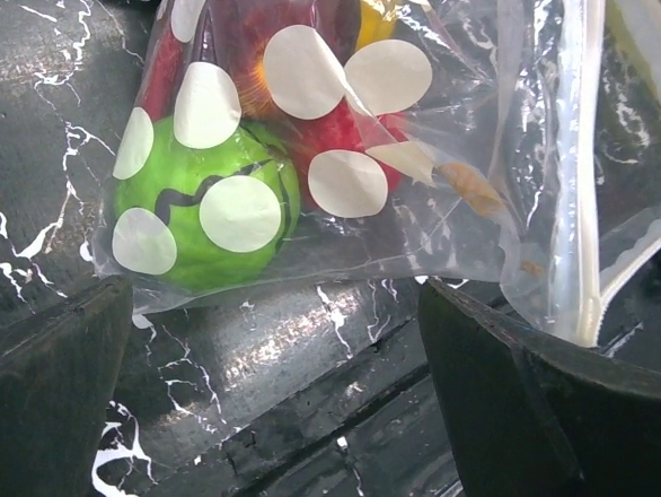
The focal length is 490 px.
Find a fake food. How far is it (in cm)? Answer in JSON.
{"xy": [201, 210], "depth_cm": 17.9}
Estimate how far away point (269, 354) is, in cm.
26.2
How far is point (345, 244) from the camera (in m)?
0.19
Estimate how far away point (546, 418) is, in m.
0.08
